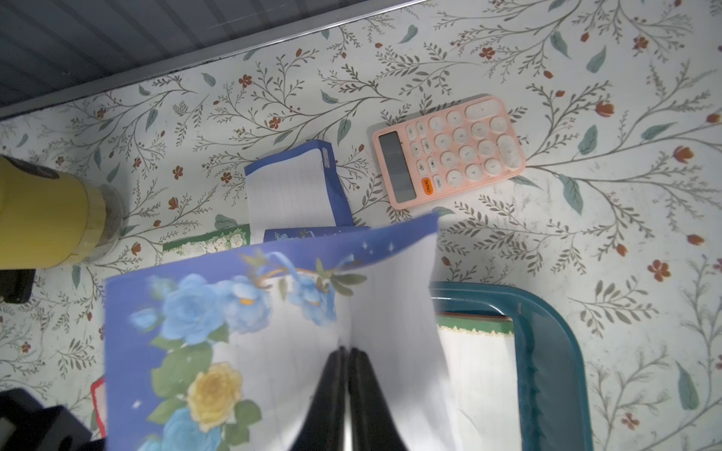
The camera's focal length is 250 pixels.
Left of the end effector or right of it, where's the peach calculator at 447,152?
right
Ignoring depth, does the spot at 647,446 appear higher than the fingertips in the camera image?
no
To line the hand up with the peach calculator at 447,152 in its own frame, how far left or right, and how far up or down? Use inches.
3.9 inches to the right and 1.2 inches up
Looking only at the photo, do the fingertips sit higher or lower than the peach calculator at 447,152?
lower
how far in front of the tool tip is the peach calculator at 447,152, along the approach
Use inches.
8.0 inches
